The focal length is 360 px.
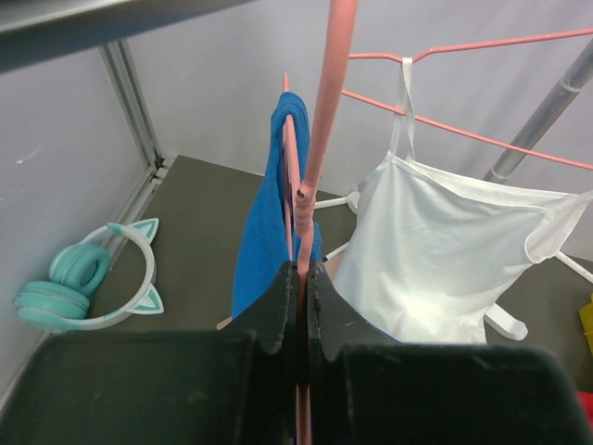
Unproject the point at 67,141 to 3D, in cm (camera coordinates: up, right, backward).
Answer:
(11.9, -34.1, -52.2)

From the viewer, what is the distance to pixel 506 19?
1.325 feet

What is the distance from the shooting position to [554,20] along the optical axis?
39.1 centimetres

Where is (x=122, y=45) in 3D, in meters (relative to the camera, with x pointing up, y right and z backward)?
(0.269, -0.271, -0.544)

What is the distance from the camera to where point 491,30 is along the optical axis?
41.6 centimetres

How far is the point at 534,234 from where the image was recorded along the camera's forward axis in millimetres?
418

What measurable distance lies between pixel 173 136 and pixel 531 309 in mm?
728

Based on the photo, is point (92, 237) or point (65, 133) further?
point (92, 237)

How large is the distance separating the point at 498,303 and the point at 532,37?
1.441ft

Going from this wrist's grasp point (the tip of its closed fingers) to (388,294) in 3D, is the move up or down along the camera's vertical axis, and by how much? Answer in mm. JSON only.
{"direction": "down", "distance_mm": 87}

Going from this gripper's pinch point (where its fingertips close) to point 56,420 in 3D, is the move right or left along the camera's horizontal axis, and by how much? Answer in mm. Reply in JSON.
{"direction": "left", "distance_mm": 21}

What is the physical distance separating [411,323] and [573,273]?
0.377 meters

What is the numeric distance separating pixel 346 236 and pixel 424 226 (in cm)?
21.5

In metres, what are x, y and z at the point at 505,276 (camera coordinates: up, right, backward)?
(-0.070, 0.268, -0.472)

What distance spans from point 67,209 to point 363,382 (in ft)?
2.107

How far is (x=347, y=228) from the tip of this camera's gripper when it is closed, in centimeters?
54.0

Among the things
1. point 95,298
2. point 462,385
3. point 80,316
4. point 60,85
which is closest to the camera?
point 462,385

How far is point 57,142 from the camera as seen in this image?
1.657ft

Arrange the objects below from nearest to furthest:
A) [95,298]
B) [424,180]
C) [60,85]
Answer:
[424,180] < [60,85] < [95,298]

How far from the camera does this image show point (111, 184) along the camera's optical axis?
2.128ft

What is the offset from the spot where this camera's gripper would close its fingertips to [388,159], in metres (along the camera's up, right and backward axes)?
(0.087, 0.093, -0.241)

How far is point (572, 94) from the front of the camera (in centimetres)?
33.5

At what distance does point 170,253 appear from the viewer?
0.617 m

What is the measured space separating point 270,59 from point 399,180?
0.267 metres

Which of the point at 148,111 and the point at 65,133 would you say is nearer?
the point at 65,133

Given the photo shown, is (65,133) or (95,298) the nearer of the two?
(65,133)

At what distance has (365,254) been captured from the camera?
476 mm
